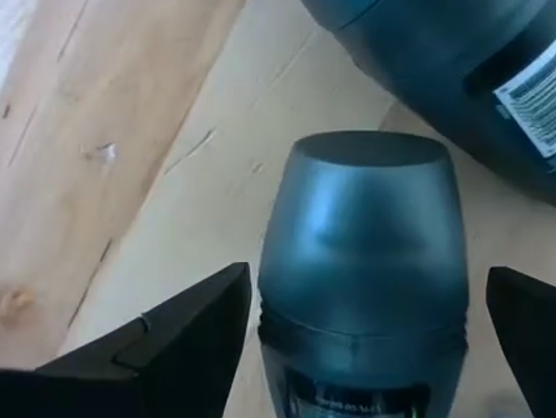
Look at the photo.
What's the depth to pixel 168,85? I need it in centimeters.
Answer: 11.3 cm
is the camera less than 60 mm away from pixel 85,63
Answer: no
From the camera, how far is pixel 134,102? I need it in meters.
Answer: 0.115 m
